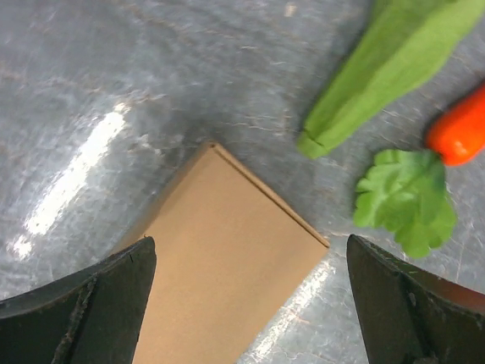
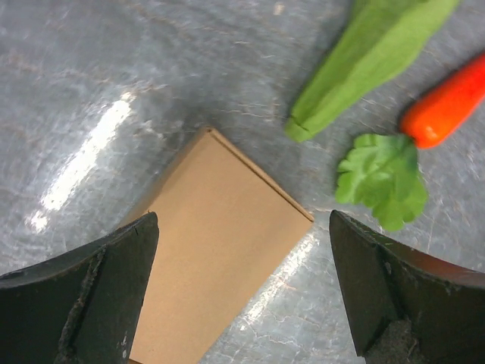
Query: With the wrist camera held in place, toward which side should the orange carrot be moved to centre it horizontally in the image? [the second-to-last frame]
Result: left
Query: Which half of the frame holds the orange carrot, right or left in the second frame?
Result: right
